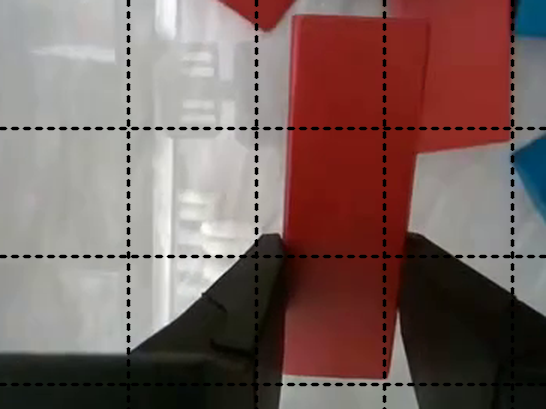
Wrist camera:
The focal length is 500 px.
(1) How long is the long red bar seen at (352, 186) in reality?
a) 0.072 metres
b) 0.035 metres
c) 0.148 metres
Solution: a
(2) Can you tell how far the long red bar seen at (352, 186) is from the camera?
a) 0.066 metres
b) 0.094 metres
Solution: b
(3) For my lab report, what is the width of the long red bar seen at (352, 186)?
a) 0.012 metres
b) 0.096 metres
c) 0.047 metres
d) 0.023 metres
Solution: d
